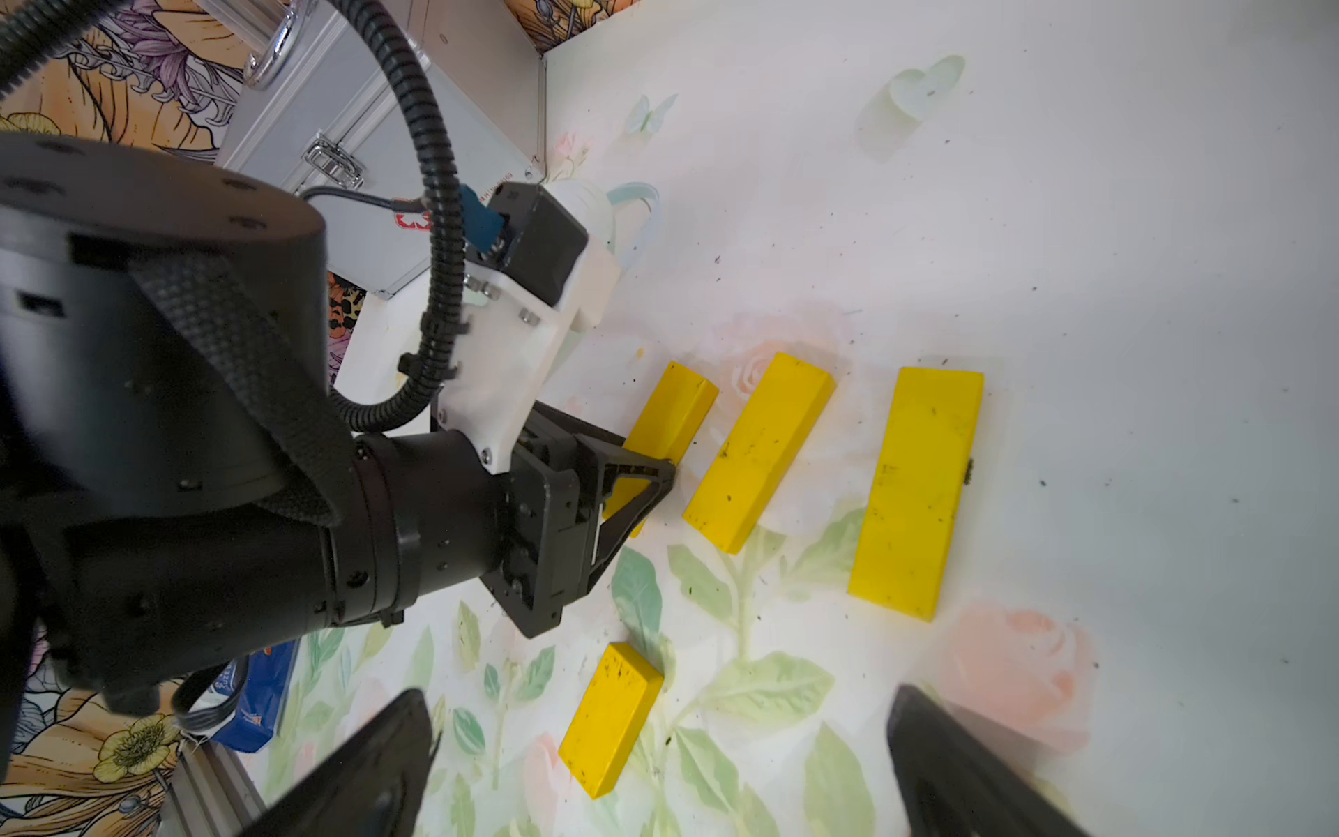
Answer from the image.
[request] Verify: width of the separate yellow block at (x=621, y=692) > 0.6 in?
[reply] yes
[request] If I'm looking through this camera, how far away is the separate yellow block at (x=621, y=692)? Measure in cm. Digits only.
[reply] 23
